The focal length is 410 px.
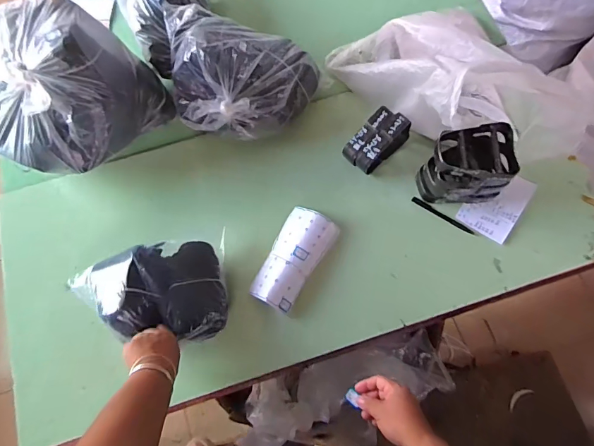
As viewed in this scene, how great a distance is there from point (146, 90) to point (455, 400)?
47.83 inches

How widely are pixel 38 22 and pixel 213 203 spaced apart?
44.8cm

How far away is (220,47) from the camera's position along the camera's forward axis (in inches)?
29.01

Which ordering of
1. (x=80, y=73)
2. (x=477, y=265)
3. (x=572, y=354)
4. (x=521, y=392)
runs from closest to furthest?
1. (x=80, y=73)
2. (x=477, y=265)
3. (x=521, y=392)
4. (x=572, y=354)

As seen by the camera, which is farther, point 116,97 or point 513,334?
point 513,334

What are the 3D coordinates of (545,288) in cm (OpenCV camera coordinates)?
(93.2, 24.7, 154.1)

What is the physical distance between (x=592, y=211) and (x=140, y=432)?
89.0cm

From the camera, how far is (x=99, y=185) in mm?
879

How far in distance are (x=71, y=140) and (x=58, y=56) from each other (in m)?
0.143

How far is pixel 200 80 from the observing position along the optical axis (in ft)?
2.500

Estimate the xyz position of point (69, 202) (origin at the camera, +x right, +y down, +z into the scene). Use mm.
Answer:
(-471, -42, 852)

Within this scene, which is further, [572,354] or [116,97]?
[572,354]

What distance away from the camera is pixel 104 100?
71.2 cm

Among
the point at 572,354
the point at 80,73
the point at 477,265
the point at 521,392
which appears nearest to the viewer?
the point at 80,73

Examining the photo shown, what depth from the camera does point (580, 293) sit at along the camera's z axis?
59.84 inches

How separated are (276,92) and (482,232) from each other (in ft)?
1.628

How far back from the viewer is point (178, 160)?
0.928 metres

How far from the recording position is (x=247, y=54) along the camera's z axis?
0.763 meters

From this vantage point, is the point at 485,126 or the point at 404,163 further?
the point at 404,163

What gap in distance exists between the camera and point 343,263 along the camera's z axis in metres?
0.796

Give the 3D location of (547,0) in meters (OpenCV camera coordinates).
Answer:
(0.853, -0.759, 1.402)

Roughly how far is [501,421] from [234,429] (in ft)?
2.758

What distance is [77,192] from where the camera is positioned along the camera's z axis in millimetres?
861
